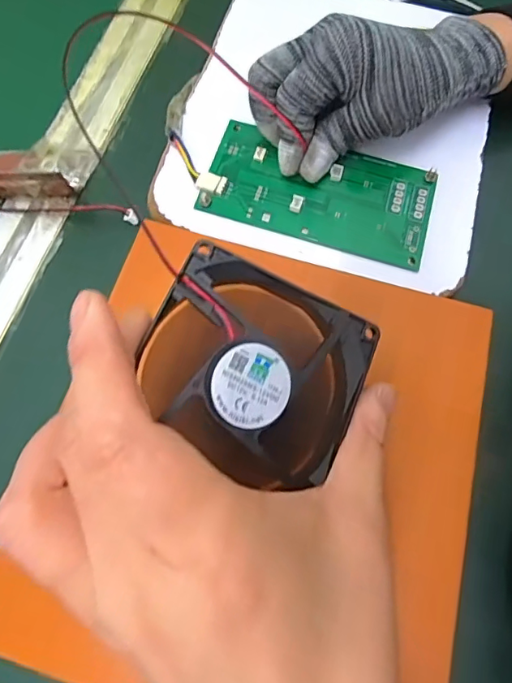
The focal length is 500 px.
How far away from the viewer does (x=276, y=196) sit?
0.287m

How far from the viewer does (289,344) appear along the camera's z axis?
8.38 inches

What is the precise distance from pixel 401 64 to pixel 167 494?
22.1 cm

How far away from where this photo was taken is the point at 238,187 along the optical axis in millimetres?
290

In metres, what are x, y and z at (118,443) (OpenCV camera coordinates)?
(-0.032, 0.020, 0.137)

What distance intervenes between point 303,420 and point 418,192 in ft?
0.518

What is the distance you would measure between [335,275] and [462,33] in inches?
6.11

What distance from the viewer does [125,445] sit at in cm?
13.8

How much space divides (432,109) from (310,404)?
6.71 inches

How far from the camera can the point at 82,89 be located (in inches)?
13.16

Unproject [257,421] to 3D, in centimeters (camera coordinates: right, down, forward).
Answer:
(0.2, 2.3, 18.8)

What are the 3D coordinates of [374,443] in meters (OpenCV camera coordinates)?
(0.044, 0.031, 0.193)

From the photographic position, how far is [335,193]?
0.936 ft

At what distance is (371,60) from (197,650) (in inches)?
9.38

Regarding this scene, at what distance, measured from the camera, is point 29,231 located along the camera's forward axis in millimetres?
319

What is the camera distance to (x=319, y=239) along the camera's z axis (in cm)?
28.4

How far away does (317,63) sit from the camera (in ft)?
0.754
